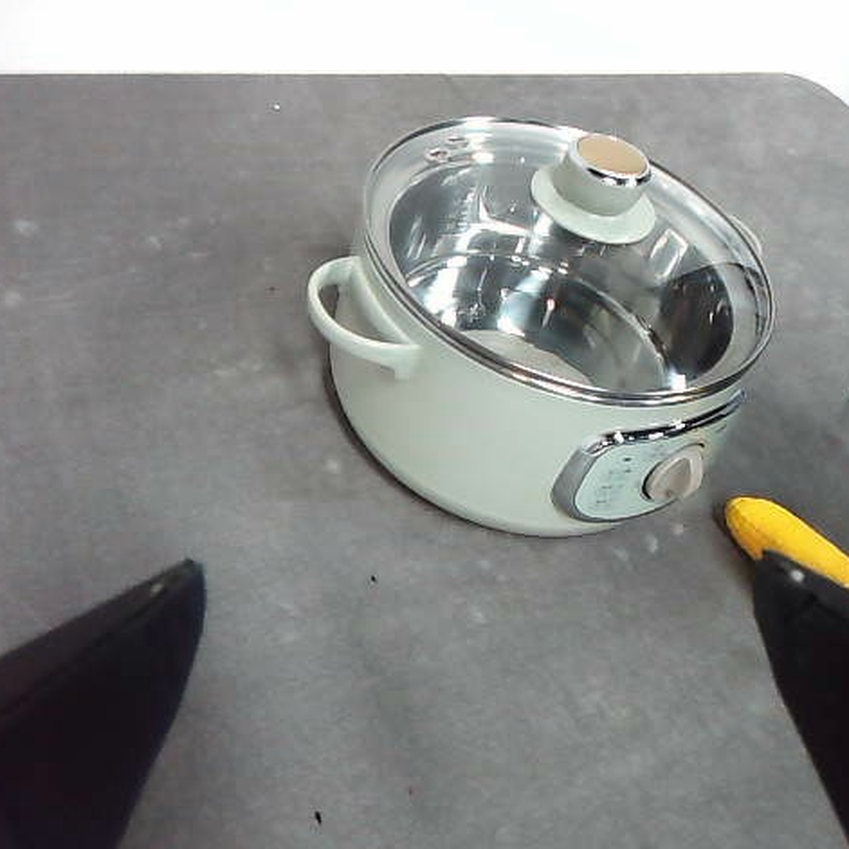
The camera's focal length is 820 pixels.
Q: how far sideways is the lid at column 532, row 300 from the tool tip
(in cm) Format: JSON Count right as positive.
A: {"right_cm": 4}
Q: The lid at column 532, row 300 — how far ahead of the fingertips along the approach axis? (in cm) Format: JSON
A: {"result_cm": 44}
